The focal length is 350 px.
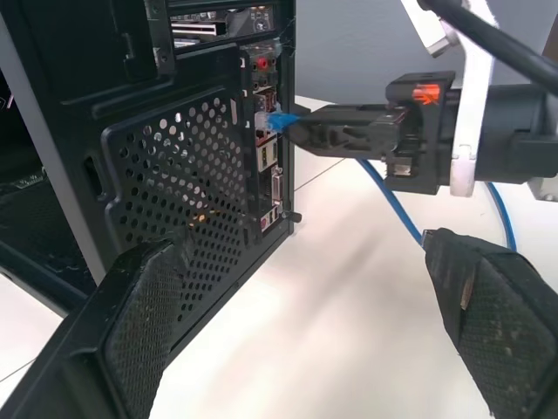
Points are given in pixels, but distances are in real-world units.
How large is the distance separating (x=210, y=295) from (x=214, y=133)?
117 mm

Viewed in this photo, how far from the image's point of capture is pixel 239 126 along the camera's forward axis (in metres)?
0.225

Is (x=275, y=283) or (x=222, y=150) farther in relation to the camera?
(x=275, y=283)

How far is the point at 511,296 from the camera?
0.065 meters

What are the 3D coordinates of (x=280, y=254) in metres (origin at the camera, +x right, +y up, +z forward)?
(0.001, -0.039, 0.323)

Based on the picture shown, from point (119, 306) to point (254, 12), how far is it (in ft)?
0.725

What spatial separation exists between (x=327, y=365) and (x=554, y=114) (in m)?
0.187

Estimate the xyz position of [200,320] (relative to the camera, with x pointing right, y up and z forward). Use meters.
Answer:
(-0.056, -0.078, 0.249)

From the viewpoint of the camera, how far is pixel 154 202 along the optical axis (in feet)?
0.599

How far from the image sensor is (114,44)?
0.140 m

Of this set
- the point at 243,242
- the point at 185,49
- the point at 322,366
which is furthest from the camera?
the point at 243,242

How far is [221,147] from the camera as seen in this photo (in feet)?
0.710

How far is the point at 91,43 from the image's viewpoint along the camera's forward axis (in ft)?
0.432

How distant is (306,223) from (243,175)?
0.133m

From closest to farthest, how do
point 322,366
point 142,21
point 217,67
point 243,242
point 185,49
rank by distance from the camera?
1. point 142,21
2. point 185,49
3. point 217,67
4. point 322,366
5. point 243,242

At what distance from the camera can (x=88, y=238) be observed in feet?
0.517

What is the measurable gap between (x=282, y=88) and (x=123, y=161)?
5.66 inches

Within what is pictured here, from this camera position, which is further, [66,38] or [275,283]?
[275,283]

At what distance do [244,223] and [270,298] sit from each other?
0.065m

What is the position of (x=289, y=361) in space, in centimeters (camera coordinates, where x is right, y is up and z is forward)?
(0.7, -10.0, 23.1)

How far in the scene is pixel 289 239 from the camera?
34.1 centimetres

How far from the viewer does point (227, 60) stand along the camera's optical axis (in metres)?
0.198
